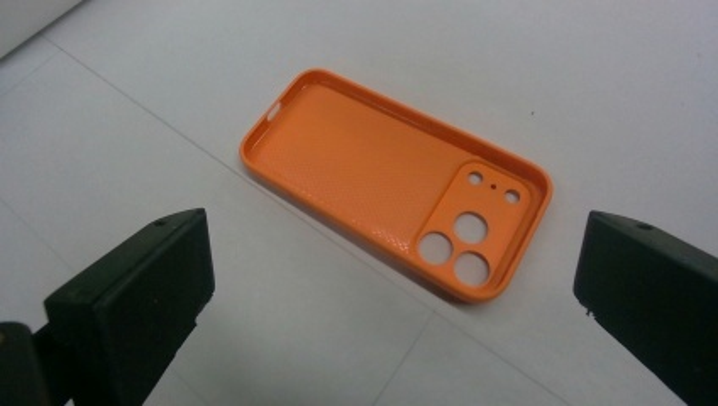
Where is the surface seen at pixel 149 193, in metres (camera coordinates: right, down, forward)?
(-0.118, -0.005, 0.207)

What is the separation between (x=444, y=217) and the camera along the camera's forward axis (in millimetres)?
186

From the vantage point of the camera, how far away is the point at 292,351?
0.555ft

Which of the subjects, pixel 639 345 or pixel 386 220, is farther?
pixel 386 220

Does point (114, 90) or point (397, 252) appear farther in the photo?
point (114, 90)

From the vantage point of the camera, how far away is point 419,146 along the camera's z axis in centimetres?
20.3

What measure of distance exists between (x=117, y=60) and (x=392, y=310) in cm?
24.5

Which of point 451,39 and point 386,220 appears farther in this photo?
point 451,39

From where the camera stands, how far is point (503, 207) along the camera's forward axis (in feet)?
0.608

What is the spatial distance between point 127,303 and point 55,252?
18.7cm

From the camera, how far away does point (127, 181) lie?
211 mm

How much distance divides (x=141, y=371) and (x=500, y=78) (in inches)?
8.78

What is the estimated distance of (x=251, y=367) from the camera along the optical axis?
0.550 feet

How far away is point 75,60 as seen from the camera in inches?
9.93

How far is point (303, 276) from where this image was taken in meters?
0.182

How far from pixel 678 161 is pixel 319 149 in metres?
0.189

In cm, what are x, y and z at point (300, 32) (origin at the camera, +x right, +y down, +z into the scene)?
(-3.9, -11.4, 24.6)
